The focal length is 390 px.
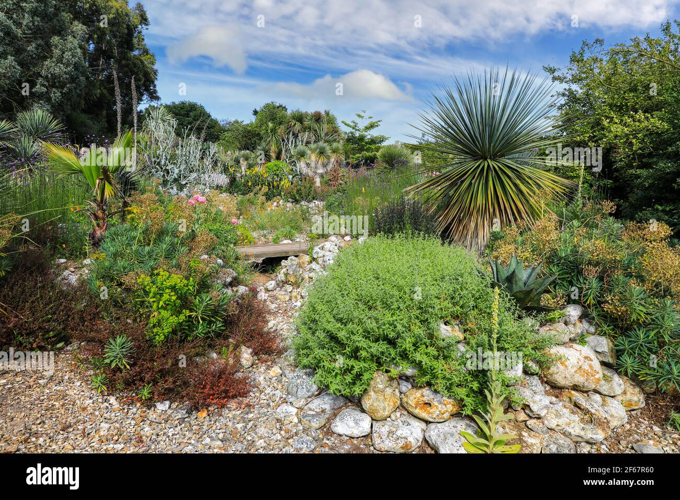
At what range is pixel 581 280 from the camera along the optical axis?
14.4 ft

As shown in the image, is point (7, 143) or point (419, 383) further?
point (7, 143)

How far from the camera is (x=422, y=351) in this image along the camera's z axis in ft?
11.3

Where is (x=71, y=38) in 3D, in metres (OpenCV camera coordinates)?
(-13.13, -10.36, 19.33)

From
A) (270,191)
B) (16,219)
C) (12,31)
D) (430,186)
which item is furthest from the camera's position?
(12,31)

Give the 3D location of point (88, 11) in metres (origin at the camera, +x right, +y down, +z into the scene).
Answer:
(-15.45, -14.62, 24.22)

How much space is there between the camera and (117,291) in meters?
4.23

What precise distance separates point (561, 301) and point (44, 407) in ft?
16.2

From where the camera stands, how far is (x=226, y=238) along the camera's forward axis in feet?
20.2

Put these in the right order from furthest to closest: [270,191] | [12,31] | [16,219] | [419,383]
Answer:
[12,31] → [270,191] → [16,219] → [419,383]

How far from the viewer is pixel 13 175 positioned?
626 cm

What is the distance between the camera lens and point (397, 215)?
6.92 m

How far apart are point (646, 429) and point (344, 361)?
9.13 feet

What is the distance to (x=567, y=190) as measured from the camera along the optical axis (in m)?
7.09

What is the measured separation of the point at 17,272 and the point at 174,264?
1.70 meters

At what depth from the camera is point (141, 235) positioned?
497 centimetres

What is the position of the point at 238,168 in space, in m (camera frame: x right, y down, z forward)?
(-3.98, -3.22, 15.53)

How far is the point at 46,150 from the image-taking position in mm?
6340

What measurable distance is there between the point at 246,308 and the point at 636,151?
7634 millimetres

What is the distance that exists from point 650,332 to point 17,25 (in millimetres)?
25015

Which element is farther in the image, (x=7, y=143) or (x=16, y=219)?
(x=7, y=143)

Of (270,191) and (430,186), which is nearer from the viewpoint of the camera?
(430,186)
